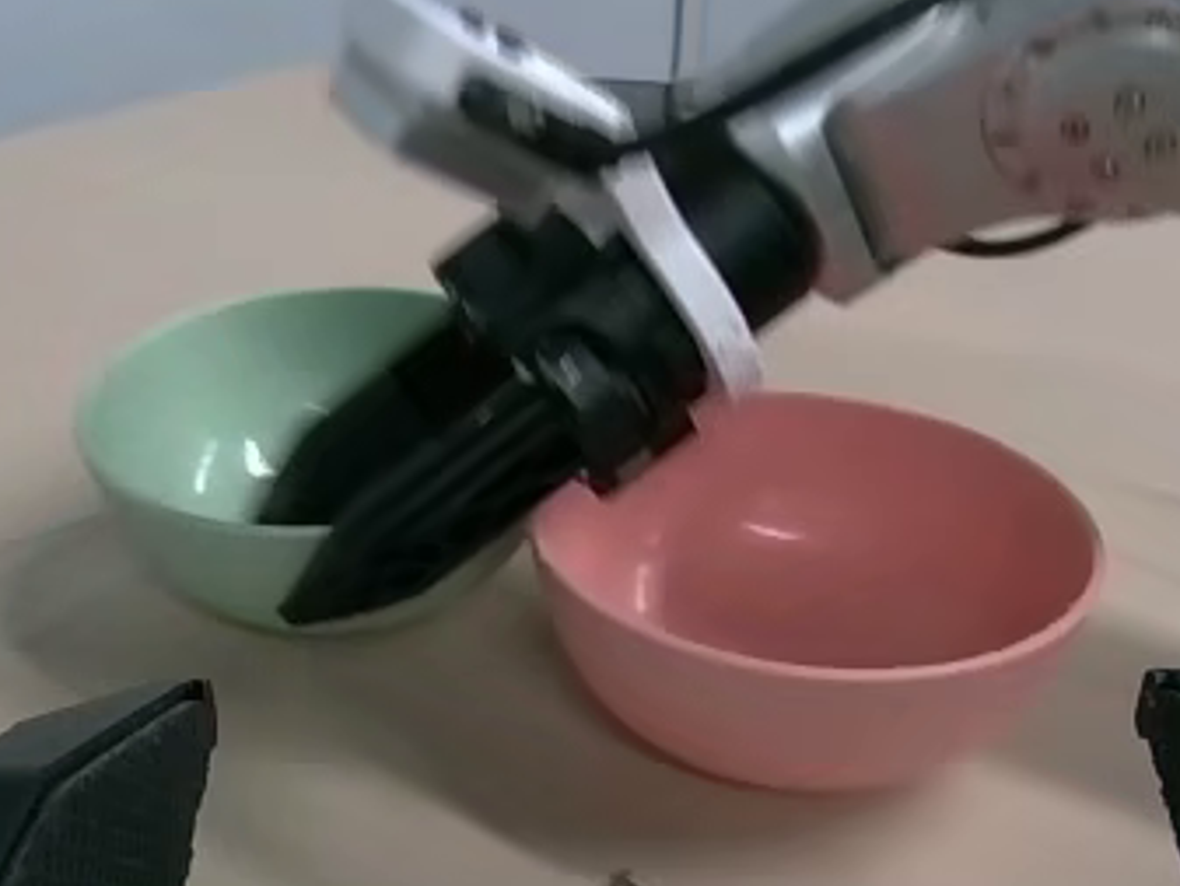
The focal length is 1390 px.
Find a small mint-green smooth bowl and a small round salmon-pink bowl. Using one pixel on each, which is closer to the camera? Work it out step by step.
Small mint-green smooth bowl: pixel (190, 421), depth ≈ 39.8 cm
Small round salmon-pink bowl: pixel (828, 597), depth ≈ 35.5 cm
Comparison: 35.5 < 39.8
Closer: small round salmon-pink bowl
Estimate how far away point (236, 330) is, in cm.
40.2
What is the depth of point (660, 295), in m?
0.29
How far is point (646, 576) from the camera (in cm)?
36.2
